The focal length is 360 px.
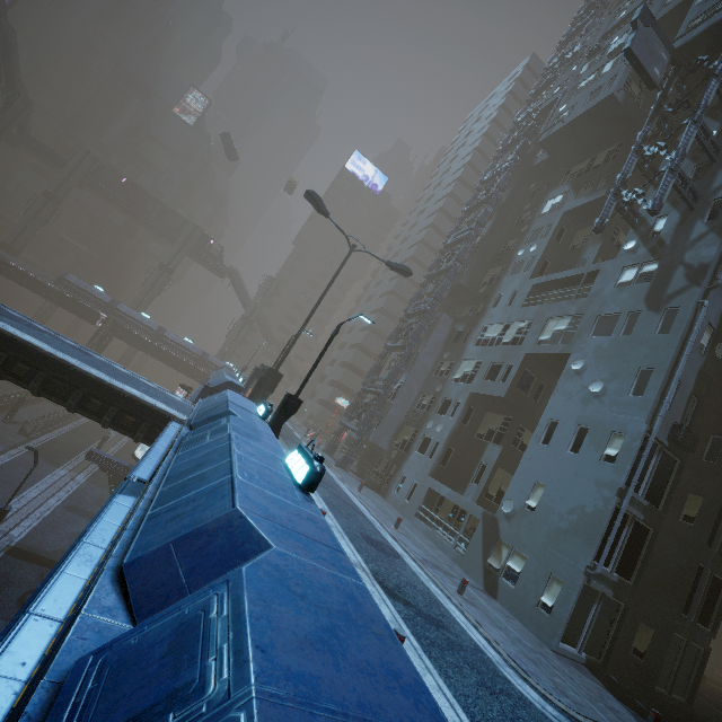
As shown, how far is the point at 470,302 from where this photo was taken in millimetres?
31203

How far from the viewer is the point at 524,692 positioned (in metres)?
8.02

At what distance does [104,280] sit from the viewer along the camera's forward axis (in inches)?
2537

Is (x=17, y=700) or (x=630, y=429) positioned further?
(x=630, y=429)

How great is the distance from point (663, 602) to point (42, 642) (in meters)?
20.9

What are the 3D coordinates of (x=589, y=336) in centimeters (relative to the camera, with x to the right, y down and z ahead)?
(1149, -122, 1816)

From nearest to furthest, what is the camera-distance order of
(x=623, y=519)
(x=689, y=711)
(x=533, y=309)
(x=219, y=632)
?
(x=219, y=632) → (x=623, y=519) → (x=689, y=711) → (x=533, y=309)

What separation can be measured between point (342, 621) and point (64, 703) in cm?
141

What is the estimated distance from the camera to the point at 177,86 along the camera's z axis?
6994 cm

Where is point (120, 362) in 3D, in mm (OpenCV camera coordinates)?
(-41178, 289, 61719)

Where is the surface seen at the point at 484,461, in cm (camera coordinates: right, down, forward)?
(729, 596, 2130)

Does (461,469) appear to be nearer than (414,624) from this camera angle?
No

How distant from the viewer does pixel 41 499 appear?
1001 inches

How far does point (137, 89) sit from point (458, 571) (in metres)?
93.2

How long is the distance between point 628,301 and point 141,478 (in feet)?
67.8

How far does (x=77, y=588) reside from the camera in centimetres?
430

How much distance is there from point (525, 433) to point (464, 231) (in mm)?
20367

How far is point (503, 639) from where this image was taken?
10.6m

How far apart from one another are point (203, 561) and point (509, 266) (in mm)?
29739

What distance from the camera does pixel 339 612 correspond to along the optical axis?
2387 mm

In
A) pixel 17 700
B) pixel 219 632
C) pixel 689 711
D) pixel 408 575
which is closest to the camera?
pixel 219 632

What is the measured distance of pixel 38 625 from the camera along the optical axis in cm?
362

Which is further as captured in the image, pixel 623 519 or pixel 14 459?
pixel 14 459
